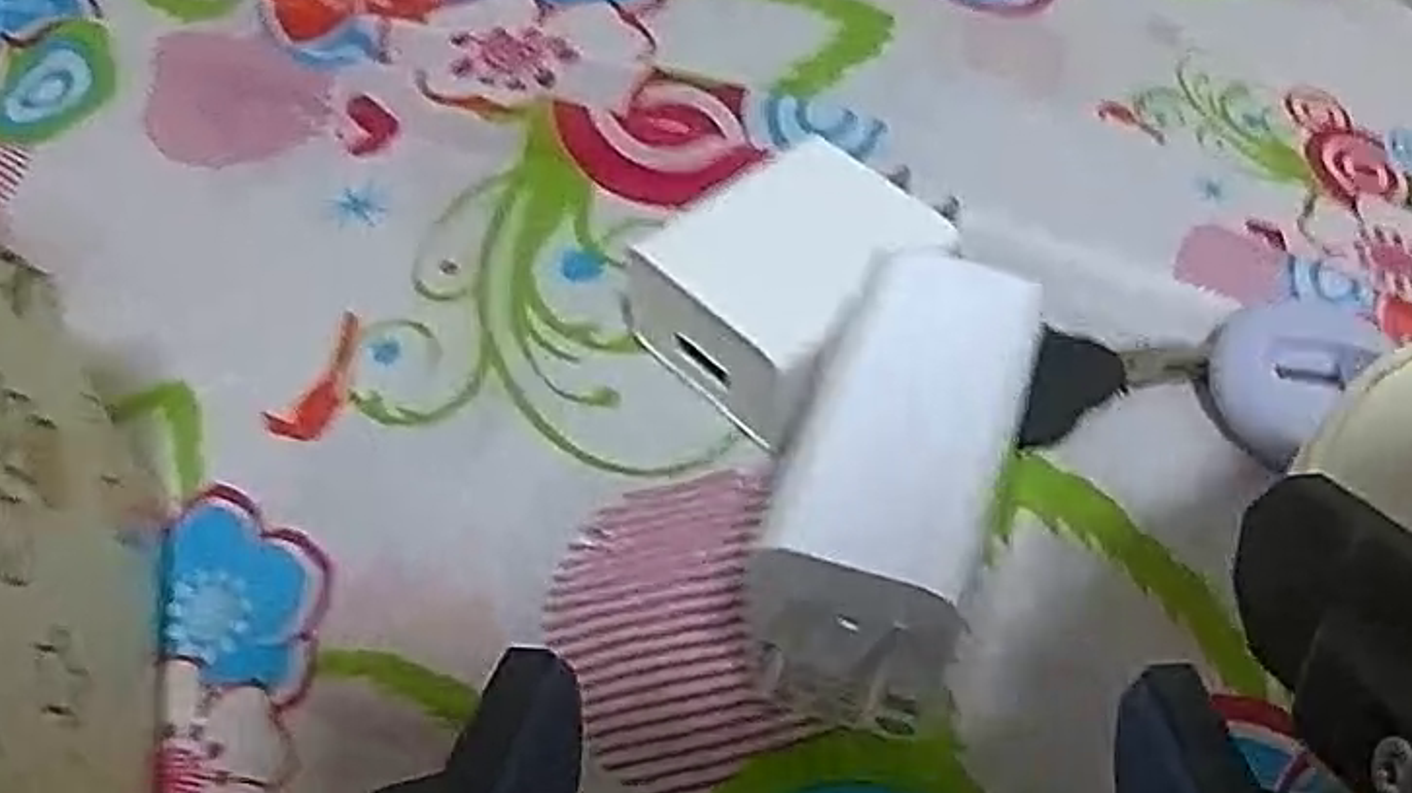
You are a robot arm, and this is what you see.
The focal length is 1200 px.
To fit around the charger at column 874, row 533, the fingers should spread 2.7 centimeters.
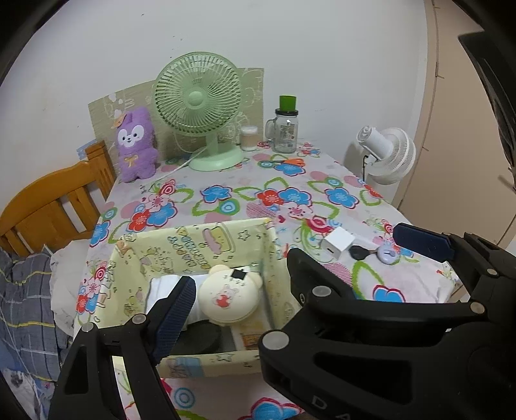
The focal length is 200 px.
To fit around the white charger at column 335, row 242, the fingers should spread 3.9 centimeters.
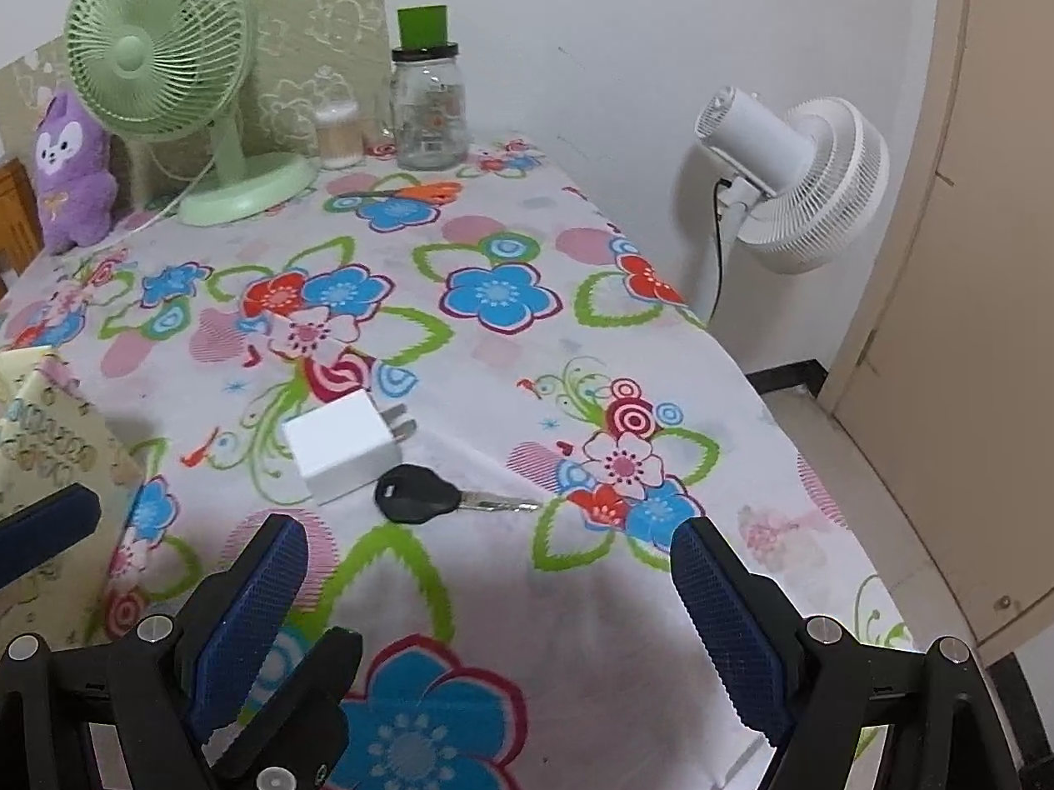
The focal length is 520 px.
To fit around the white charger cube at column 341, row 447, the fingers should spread 4.6 centimeters.
